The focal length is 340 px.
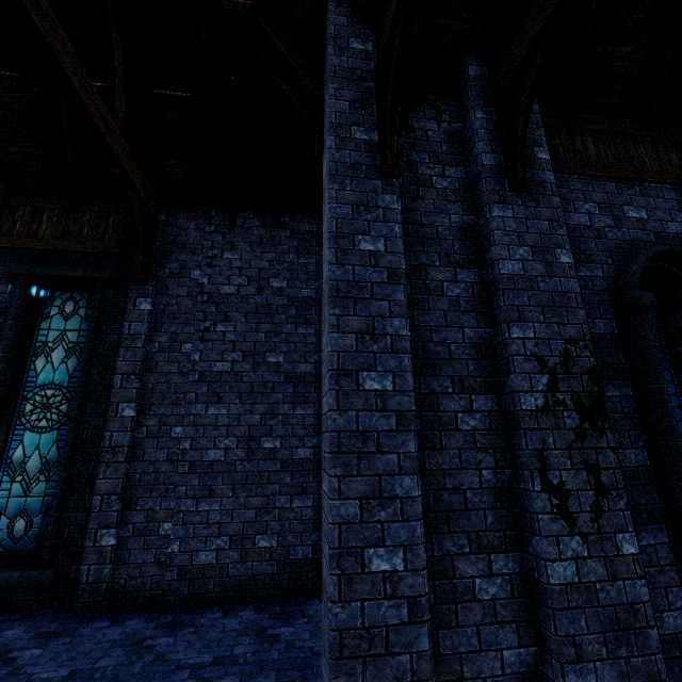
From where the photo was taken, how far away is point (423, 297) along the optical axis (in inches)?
153

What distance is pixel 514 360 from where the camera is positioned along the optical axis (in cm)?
353

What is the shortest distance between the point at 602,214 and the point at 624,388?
2.38 metres

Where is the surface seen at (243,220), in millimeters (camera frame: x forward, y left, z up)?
(7219, 2064, 2560)

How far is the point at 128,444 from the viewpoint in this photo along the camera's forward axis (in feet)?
18.6

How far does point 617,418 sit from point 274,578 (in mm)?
5374

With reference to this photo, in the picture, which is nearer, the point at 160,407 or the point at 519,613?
the point at 519,613

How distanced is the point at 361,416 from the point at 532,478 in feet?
5.66

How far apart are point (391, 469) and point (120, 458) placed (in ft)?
16.0

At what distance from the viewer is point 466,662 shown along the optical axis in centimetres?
296

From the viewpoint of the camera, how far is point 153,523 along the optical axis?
5473mm

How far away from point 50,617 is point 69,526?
3.80ft

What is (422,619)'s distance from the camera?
2746 millimetres

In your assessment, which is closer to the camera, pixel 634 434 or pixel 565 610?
pixel 565 610

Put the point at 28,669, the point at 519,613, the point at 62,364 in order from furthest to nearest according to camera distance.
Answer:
the point at 62,364, the point at 28,669, the point at 519,613

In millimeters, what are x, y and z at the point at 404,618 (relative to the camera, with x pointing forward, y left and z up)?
(2730, -508, -2223)

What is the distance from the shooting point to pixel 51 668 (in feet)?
12.4

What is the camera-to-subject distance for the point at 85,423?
5.92 m

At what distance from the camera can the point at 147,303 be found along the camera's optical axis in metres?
6.38

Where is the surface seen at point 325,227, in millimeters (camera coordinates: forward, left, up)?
(4051, 184, 1348)

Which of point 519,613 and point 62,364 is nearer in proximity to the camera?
point 519,613

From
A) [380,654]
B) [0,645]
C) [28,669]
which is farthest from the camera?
[0,645]

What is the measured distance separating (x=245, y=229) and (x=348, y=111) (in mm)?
3709
